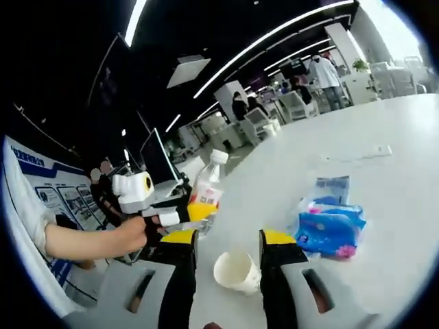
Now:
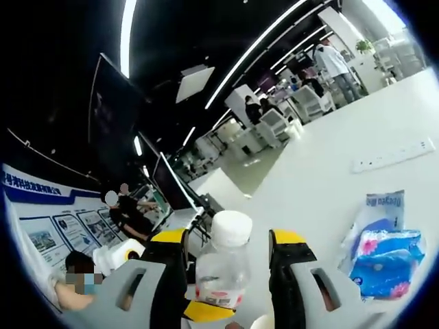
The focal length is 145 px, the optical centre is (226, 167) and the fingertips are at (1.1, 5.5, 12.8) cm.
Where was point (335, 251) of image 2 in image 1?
[285, 216]
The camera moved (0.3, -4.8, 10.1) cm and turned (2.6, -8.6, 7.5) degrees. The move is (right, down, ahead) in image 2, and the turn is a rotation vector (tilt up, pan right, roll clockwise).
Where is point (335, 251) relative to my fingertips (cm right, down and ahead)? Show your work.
Same point in image 1: (285, 216)
Lens distortion: too large to triangulate
Depth by eye ≈ 18.1 cm
Right of the camera ≈ 20.6 cm
Down from the camera ≈ 16.1 cm
From the fingertips = (right, down, depth) - fingertips = (20.6, 16.1, 18.1) - (1.1, 5.5, 12.8) = (19.5, 10.6, 5.3) cm
Between the fingers? no
